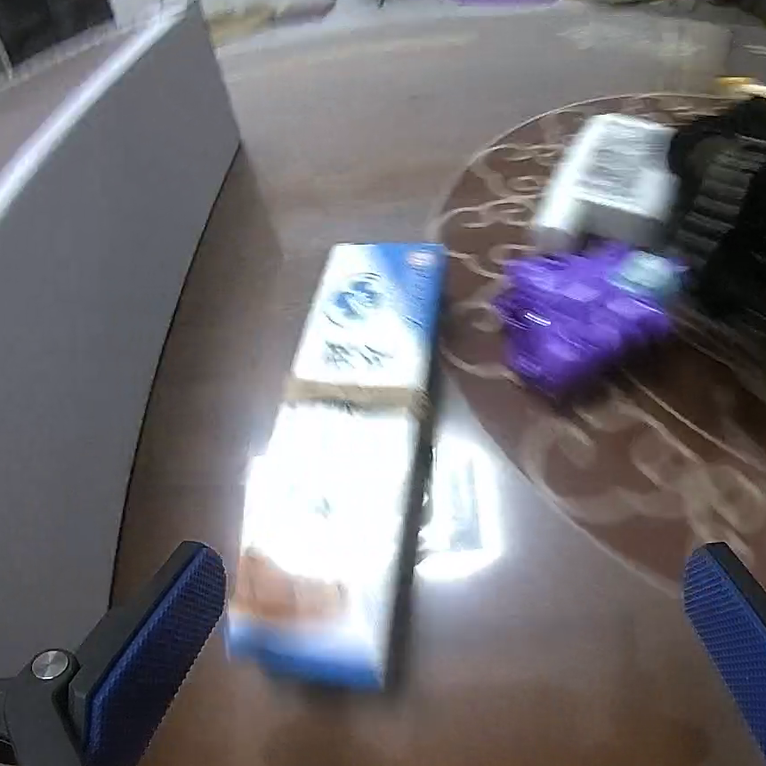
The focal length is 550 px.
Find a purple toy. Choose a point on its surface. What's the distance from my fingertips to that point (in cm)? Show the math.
Where the fingertips would meet: pixel (449, 532), depth ≈ 13.1 cm
Purple toy: pixel (576, 313), depth ≈ 19.1 cm
Forward = object depth − fingertip depth = 19.1 − 13.1 = 6.0 cm
Right of the fingertips ≈ 4.5 cm
Down from the fingertips ≈ -6.2 cm
Total distance = √(forward² + right² + down²) = √(6.0² + 4.5² + (-6.2)²) = 9.7 cm
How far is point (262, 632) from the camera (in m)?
0.136
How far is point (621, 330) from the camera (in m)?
0.187
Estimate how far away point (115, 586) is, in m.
0.162
